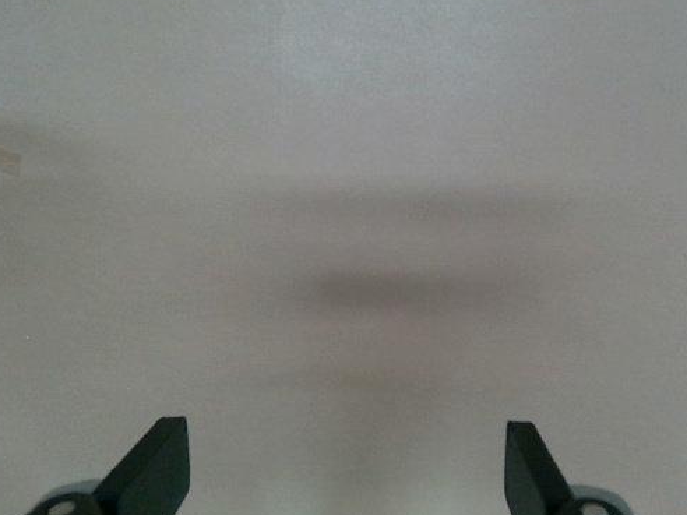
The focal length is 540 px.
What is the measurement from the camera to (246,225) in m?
0.57

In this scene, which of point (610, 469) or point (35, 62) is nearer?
point (35, 62)

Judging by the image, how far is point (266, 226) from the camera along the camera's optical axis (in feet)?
1.86

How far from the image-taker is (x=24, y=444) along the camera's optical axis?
2.182 feet

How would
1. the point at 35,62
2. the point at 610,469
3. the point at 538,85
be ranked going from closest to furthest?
the point at 538,85
the point at 35,62
the point at 610,469

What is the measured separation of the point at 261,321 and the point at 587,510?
0.51 m

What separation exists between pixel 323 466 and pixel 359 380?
0.12 m

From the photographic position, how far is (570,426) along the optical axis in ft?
1.98

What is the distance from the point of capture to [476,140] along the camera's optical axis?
1.718ft

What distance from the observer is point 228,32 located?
0.52 metres

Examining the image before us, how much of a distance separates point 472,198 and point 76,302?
438mm

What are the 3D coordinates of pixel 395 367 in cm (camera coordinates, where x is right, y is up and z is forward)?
(5.8, -12.1, 59.9)

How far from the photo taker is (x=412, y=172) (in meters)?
0.54

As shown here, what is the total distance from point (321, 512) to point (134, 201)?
0.42m

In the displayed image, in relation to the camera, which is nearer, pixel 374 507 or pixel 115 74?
pixel 115 74

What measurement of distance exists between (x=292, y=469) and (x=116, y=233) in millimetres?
332

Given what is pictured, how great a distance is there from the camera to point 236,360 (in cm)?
61.2

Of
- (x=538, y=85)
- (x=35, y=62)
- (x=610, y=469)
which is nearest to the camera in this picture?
(x=538, y=85)

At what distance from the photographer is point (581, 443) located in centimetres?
60.8

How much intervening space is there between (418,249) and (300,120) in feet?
0.58

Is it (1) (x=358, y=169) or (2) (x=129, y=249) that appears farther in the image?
(2) (x=129, y=249)

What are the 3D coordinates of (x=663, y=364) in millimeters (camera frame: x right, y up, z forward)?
(355, -120, 573)

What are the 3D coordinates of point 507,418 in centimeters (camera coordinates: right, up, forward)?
(18.6, -18.2, 60.6)
